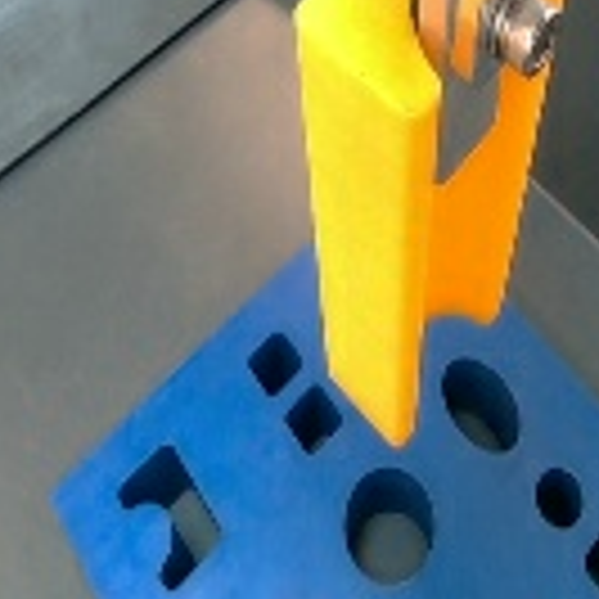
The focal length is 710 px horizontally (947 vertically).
Which one is deeper in the image, point (511, 24) or point (51, 218)?
Answer:
Point (51, 218).
How much distance separates the camera from point (520, 276)? No need to be exact. Don't use digits.
Answer:
Forty-four centimetres.
Does the board at (258, 533) appear deeper in the image than point (96, 51)? Yes or no?
Answer:
No.
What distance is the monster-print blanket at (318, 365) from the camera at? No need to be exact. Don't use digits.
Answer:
Not in the image.
